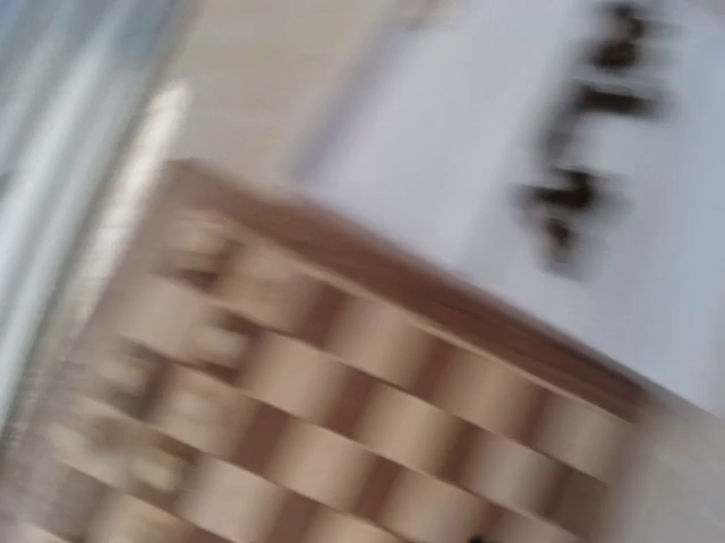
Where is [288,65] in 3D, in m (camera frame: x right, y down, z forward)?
(-0.037, -0.111, 0.299)

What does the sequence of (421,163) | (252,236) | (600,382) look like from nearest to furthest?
(252,236), (600,382), (421,163)

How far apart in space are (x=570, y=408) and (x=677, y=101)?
0.22 m

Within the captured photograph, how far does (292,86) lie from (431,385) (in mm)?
169

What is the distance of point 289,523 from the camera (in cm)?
23.5

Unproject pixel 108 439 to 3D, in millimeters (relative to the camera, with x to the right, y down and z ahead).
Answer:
(-105, 71, 228)

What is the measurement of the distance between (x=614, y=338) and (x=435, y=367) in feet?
0.39

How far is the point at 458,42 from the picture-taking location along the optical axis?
31.9cm

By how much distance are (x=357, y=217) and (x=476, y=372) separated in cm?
9.6

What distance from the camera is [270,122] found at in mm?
292

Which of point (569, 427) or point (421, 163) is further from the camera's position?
point (421, 163)

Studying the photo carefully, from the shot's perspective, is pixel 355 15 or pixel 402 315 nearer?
pixel 402 315

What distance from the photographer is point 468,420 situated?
10.19 inches

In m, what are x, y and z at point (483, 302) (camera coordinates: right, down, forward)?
(0.060, 0.015, 0.269)

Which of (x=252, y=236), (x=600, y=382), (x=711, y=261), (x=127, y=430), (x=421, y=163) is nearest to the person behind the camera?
(x=127, y=430)

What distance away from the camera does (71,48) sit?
276 mm

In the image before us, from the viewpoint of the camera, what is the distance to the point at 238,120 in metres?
0.29

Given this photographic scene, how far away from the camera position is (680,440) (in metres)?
0.31

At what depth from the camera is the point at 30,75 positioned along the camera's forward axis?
0.27 metres

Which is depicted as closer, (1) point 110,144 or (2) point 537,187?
(1) point 110,144

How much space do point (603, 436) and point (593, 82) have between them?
0.21 metres

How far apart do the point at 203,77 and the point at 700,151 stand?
12.32 inches

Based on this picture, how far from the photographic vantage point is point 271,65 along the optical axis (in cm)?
29.7
